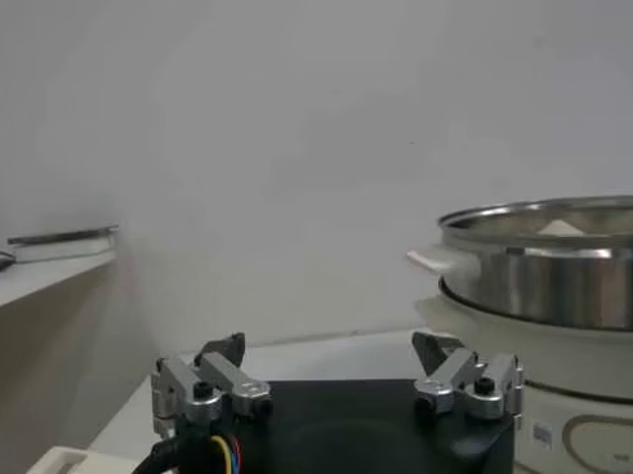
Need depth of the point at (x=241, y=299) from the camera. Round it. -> About 75 centimetres.
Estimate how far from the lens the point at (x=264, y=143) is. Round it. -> About 71 centimetres.
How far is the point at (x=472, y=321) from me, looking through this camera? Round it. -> About 37 centimetres.
